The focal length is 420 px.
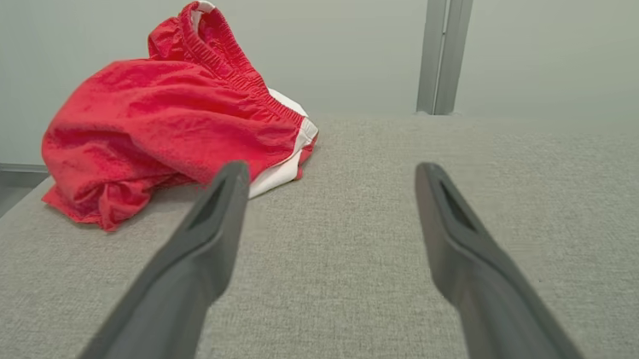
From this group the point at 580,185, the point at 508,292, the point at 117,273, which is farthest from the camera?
the point at 580,185

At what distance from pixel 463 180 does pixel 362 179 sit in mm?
86

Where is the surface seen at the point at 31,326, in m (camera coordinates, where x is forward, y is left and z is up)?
(0.247, 0.170, -0.087)

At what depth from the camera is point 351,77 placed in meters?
0.78

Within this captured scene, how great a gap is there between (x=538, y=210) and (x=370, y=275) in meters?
0.15

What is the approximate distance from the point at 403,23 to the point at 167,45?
0.46 metres

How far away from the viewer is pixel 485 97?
2.543ft

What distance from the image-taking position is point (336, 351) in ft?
0.75

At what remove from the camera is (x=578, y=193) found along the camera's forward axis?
33.4 cm

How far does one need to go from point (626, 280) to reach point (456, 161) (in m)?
0.16

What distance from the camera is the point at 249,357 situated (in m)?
0.23

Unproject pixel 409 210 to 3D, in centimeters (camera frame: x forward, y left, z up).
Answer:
(32.0, -6.8, -2.3)

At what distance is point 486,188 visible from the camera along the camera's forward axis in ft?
1.12

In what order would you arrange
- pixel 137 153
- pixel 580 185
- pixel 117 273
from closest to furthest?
pixel 117 273 → pixel 137 153 → pixel 580 185

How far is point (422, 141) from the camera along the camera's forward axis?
1.356 ft

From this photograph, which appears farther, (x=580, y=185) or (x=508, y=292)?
(x=580, y=185)

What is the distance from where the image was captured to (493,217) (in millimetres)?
309

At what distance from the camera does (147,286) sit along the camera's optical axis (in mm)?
70

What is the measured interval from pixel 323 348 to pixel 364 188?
14.6cm

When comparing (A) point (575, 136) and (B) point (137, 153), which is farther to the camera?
(A) point (575, 136)

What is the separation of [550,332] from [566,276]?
23.5cm

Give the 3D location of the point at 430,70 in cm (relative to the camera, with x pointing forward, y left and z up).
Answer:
(75.7, -20.5, 20.3)

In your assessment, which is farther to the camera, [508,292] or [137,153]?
[137,153]
